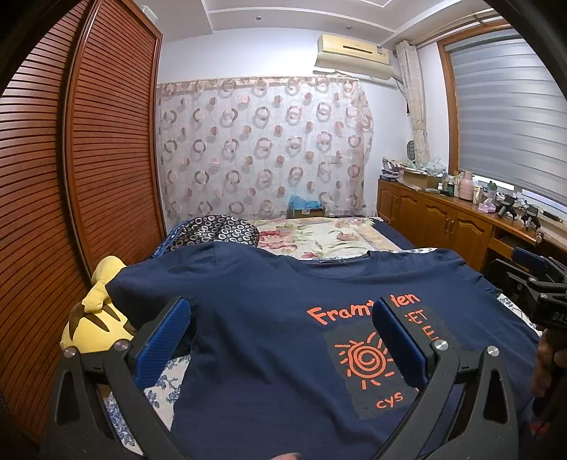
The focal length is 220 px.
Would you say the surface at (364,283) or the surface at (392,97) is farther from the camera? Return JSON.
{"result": "surface at (392,97)"}
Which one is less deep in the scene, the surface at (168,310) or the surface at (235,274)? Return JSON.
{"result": "surface at (168,310)"}
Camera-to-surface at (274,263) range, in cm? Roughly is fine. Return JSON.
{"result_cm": 40}
